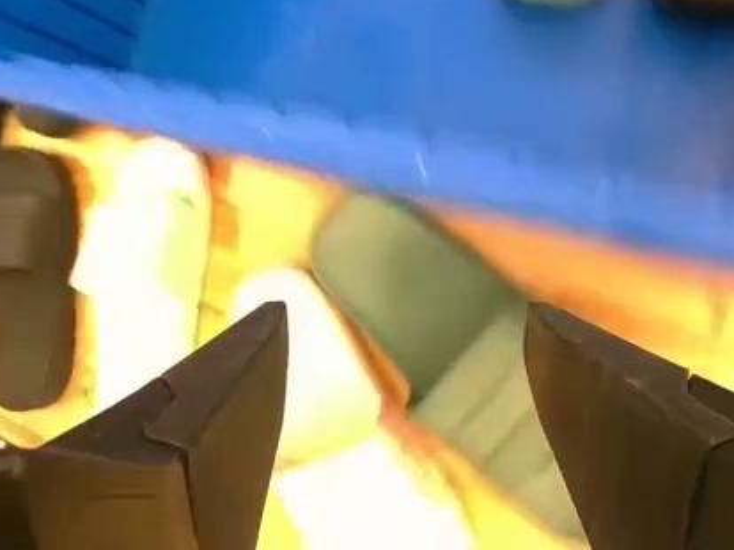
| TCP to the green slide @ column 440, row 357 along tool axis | 21.1 centimetres |
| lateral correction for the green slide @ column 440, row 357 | right |
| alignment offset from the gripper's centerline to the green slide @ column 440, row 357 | 3.5 centimetres to the right / 14.6 centimetres down |
